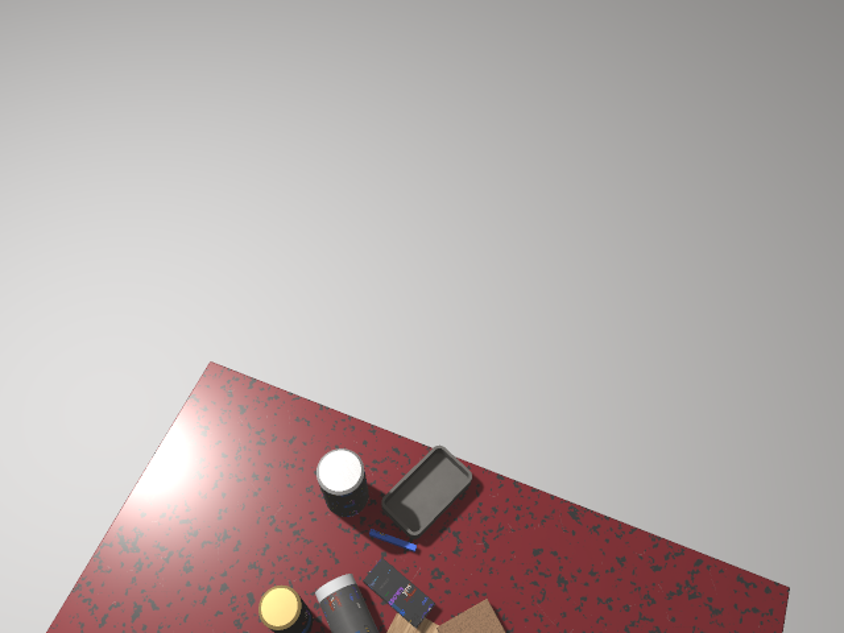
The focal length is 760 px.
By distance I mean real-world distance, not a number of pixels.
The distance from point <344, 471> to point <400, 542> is 0.152 meters.
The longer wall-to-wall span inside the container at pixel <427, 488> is 0.121 meters.
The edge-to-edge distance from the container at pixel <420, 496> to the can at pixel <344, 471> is 0.022 meters.
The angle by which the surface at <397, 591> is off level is 0°.
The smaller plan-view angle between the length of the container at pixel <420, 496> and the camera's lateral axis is 46°.
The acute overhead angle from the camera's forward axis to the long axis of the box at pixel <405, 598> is 52°.
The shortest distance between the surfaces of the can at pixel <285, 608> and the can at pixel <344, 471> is 0.130 meters.
